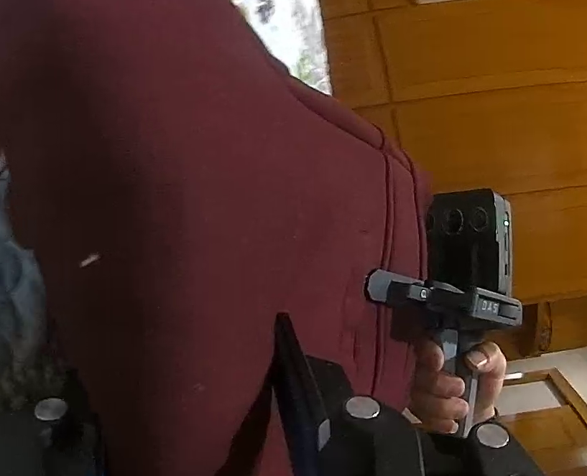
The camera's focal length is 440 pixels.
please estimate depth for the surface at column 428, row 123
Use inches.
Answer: around 57.2 in
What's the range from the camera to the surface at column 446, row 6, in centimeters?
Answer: around 139.2 cm
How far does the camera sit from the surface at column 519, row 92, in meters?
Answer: around 1.350 m
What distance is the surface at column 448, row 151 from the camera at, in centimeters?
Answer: around 143.9 cm
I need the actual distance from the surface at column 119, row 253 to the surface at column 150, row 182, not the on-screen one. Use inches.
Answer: around 0.6 in
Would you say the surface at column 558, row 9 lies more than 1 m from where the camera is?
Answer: yes
